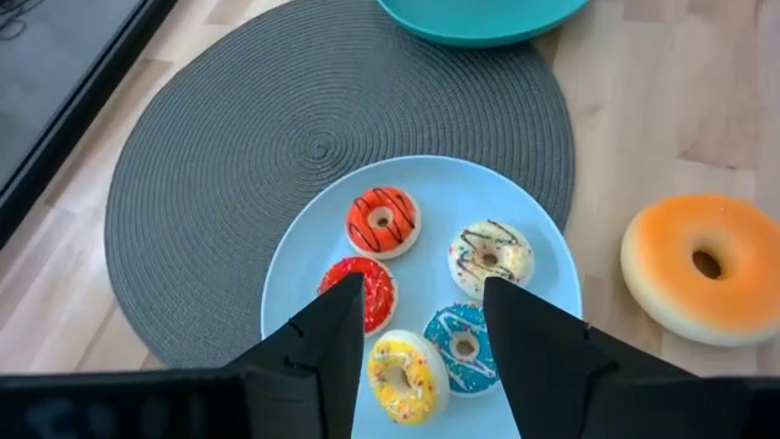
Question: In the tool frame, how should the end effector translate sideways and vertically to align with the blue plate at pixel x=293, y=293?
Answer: left: 0.075 metres / down: 0.074 metres

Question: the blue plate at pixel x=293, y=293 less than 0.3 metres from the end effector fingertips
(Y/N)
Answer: Y

